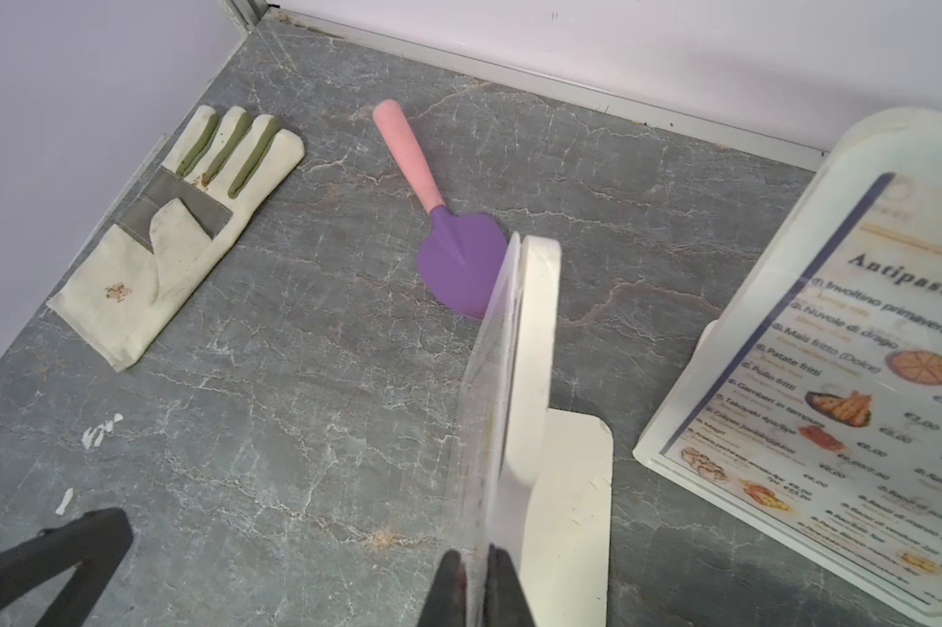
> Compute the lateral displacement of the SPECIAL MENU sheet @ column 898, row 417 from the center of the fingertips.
Right 14.9 centimetres.
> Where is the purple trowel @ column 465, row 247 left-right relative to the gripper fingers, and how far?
Left 0.7 centimetres.
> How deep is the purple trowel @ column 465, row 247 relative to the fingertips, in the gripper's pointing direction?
27.7 centimetres.
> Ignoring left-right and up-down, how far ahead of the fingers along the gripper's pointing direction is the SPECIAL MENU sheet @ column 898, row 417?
6.4 centimetres.
